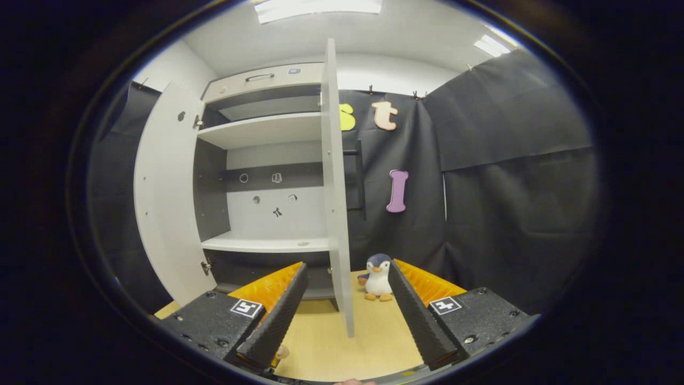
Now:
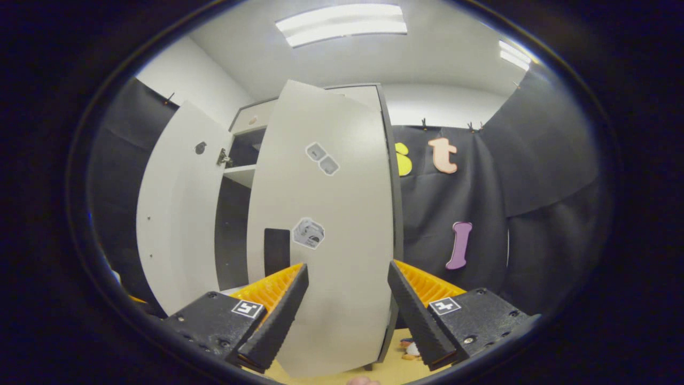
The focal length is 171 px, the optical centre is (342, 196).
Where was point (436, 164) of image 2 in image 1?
[377, 122]
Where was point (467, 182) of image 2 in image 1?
[404, 138]
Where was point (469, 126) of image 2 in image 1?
[414, 94]
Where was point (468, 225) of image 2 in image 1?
[404, 174]
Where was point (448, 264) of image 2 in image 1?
[388, 207]
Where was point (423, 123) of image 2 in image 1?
[370, 88]
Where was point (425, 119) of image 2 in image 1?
[372, 85]
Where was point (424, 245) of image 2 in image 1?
[365, 189]
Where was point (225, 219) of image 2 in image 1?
[200, 174]
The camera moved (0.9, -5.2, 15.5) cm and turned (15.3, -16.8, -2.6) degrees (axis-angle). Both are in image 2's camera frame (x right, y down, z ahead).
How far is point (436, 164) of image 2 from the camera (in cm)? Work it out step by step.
Same point in image 1: (377, 122)
Lens distortion: too large to triangulate
Estimated depth ≈ 85.6 cm
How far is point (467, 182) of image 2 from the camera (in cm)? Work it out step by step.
Same point in image 1: (404, 138)
Lens distortion: too large to triangulate
Estimated depth ≈ 77.4 cm
